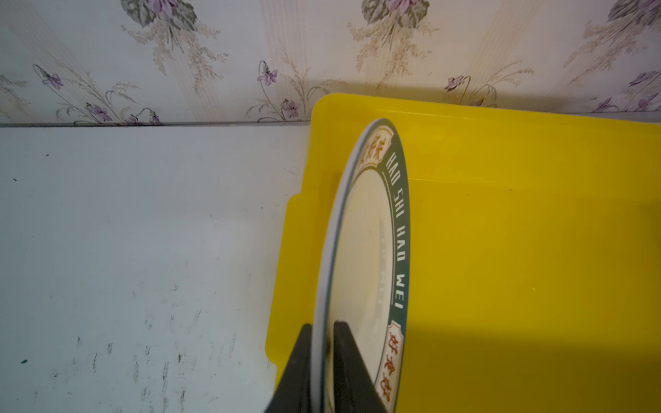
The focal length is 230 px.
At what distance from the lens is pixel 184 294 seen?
222mm

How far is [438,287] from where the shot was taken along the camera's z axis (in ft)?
0.70

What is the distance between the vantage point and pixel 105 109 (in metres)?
0.28

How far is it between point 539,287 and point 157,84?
0.44 meters

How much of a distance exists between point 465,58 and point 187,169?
32.8cm

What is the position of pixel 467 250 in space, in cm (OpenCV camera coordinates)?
(13.7, 4.3, 22.4)

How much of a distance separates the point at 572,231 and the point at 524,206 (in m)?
0.05

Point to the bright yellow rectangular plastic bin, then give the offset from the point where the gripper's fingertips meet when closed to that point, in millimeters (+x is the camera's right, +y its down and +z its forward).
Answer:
(518, 250), offset (189, -8, 131)

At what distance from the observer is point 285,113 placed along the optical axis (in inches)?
11.69

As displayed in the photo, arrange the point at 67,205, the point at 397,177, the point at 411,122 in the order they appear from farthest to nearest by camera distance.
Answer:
1. the point at 67,205
2. the point at 411,122
3. the point at 397,177

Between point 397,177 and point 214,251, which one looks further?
point 214,251

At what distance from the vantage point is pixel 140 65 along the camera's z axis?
245 mm

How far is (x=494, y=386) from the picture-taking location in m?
0.19

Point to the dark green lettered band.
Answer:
(401,234)

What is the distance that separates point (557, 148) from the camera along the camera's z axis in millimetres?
178

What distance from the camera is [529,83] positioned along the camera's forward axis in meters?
0.28

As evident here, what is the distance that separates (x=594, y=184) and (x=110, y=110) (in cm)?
53.4

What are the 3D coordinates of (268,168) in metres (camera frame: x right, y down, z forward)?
(-0.066, -0.038, 0.263)

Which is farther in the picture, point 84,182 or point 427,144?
point 84,182
